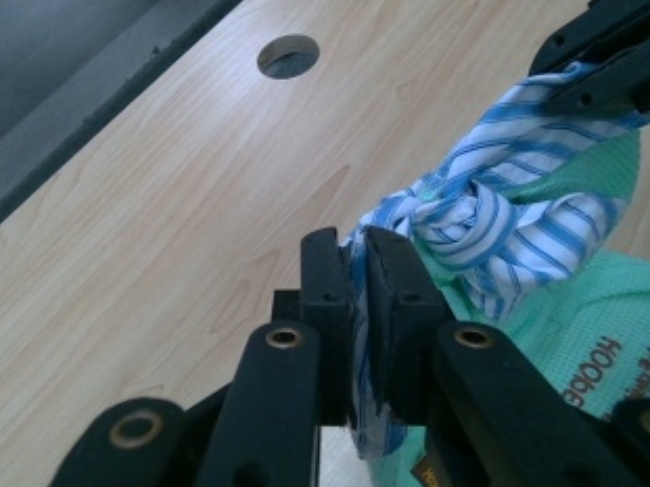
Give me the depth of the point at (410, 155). 28.5 centimetres.
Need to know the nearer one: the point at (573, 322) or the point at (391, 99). The point at (573, 322).
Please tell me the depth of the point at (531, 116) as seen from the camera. 10.8 centimetres.
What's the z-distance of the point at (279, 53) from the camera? 35.6 centimetres.
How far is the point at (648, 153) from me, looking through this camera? 26.2 centimetres.
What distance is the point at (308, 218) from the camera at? 27.5 centimetres.
